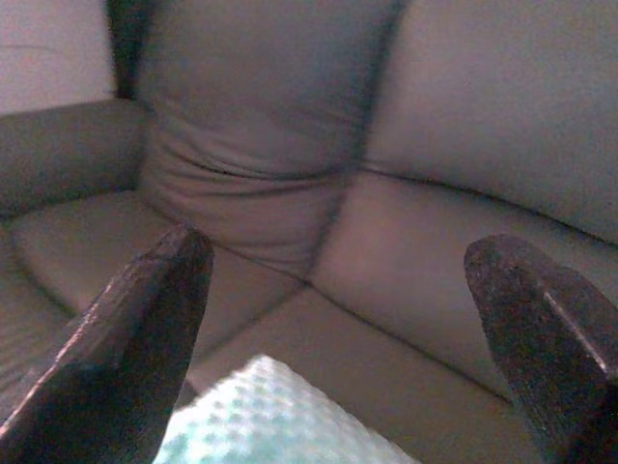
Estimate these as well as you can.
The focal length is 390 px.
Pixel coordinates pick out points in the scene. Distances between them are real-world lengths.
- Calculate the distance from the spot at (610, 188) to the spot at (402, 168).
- roughly 279 mm
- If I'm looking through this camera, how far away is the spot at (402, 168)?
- roughly 647 mm
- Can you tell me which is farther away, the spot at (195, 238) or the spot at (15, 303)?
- the spot at (15, 303)
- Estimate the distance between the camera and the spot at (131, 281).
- roughly 69 mm
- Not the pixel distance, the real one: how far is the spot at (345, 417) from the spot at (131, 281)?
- roughly 388 mm
